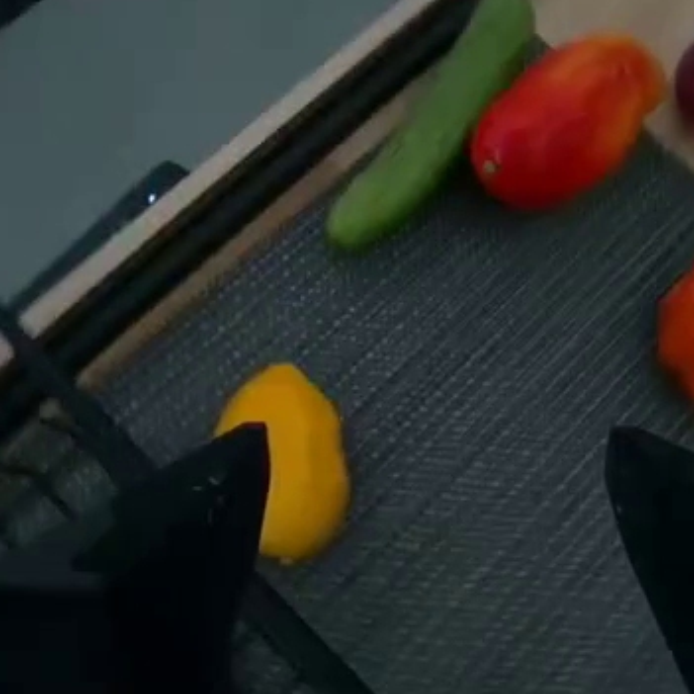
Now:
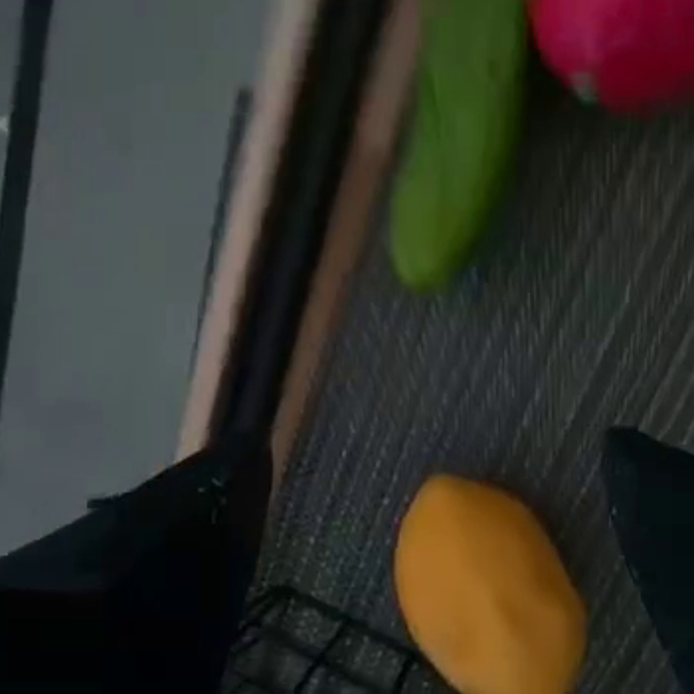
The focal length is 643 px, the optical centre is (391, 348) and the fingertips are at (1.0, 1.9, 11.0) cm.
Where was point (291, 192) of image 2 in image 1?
[279, 154]
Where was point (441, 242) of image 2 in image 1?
[368, 220]
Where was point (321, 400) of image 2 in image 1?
[211, 299]
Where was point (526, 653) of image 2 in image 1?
[312, 495]
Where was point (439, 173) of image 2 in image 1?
[383, 184]
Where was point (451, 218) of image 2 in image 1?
[379, 211]
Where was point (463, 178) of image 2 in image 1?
[398, 191]
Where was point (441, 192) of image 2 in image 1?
[380, 195]
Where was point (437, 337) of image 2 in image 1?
[319, 294]
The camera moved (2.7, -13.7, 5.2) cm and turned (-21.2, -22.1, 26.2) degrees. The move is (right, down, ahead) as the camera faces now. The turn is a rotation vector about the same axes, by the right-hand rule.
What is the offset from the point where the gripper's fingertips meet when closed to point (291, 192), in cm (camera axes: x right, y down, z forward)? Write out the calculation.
Match in image 1: (279, 154)
Lens distortion: small
Without the rotation = (279, 154) rotated by (21.2, 22.1, -26.2) degrees = (377, -111)
Disparity in y = -111 − 192 = -303 px
Pixels from centre = -111 − 348 = -459 px
Depth = (focal length × move down − pixels from centre × move ahead) ÷ disparity = (643 × (-13.7) − (-459) × 5.2) ÷ (-303) = (-8809.1 − (-2386.8)) ÷ (-303) = -6422.3 ÷ (-303) = 21.2 cm
Right of the camera = (x − centre x) × depth ÷ focal length = (291 − 391) × 21.2 ÷ 643 = -3.3 cm
Down from the camera = (y − centre y) × depth ÷ focal length = (192 − 348) × 21.2 ÷ 643 = -5.1 cm
Offset = (right, down, depth) − fingertips = (-3.3, -5.1, 21.2) − (1.0, 1.9, 11.0) = (-4.3, -7.0, 10.2) cm
Between the fingers? no
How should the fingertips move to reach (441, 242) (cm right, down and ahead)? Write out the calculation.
Match in image 1: (368, 220)
Lens distortion: small
Without the rotation = (368, 220) rotated by (21.2, 22.1, -26.2) degrees = (505, -101)
Disparity in y = -101 − 242 = -343 px
Pixels from centre = -101 − 348 = -449 px
Depth = (focal length × move down − pixels from centre × move ahead) ÷ disparity = (643 × (-13.7) − (-449) × 5.2) ÷ (-343) = (-8809.1 − (-2334.8)) ÷ (-343) = -6474.3 ÷ (-343) = 18.9 cm
Right of the camera = (x − centre x) × depth ÷ focal length = (441 − 391) × 18.9 ÷ 643 = 1.5 cm
Down from the camera = (y − centre y) × depth ÷ focal length = (242 − 348) × 18.9 ÷ 643 = -3.1 cm
Offset = (right, down, depth) − fingertips = (1.5, -3.1, 18.9) − (1.0, 1.9, 11.0) = (0.5, -5.0, 7.9) cm
Between the fingers? no
